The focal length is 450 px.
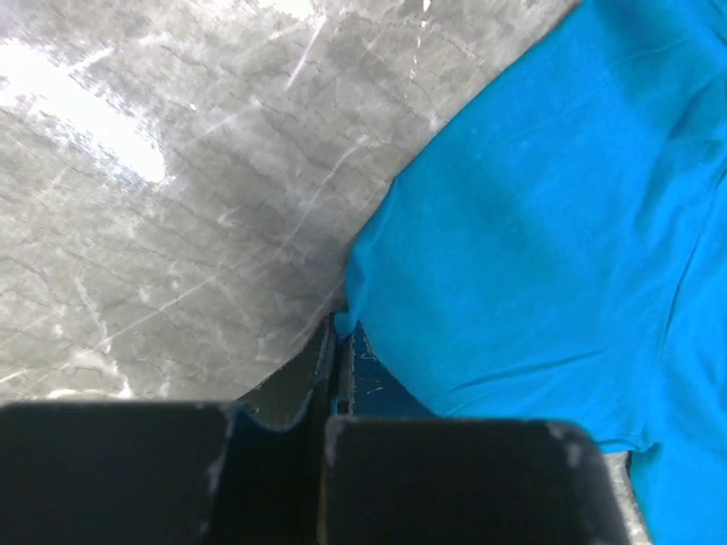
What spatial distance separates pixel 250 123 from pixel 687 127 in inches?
5.61

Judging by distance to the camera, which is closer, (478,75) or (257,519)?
(257,519)

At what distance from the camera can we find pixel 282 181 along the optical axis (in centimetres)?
12.7

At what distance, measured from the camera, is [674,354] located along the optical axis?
0.625 ft

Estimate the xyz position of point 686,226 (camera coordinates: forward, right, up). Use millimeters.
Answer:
(164, 121, 18)

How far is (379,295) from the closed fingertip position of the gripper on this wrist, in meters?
0.016

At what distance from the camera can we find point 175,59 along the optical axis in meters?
0.108

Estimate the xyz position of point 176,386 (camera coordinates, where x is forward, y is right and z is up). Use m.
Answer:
(0.148, -0.062, -0.037)

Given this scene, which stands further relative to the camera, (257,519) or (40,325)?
(40,325)

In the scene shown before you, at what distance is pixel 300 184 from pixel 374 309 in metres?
0.049

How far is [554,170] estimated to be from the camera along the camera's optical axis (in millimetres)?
144

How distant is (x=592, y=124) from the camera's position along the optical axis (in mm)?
141

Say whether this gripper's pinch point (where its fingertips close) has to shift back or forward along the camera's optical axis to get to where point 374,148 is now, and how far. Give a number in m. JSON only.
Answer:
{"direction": "back", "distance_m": 0.020}

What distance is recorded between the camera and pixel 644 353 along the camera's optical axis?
0.188 m

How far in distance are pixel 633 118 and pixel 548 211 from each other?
40 mm

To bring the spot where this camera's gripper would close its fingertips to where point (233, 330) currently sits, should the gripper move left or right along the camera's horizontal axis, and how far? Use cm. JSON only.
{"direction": "left", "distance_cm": 3.6}

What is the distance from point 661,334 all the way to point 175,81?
0.662 feet

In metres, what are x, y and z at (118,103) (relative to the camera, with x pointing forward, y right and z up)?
(0.109, -0.060, 0.043)

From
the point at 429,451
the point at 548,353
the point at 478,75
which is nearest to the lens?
the point at 429,451

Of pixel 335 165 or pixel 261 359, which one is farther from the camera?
pixel 261 359

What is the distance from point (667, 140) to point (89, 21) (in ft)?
0.569

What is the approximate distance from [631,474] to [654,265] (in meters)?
0.123

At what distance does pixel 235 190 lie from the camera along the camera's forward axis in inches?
4.93

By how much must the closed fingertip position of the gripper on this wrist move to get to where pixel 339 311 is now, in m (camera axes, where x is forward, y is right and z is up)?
(0.001, -0.002, 0.005)

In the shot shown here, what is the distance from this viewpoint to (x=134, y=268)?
5.03 inches

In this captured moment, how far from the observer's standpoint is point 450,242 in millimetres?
147

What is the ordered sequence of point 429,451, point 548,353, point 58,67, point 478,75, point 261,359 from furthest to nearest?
point 548,353 > point 261,359 > point 478,75 > point 58,67 > point 429,451
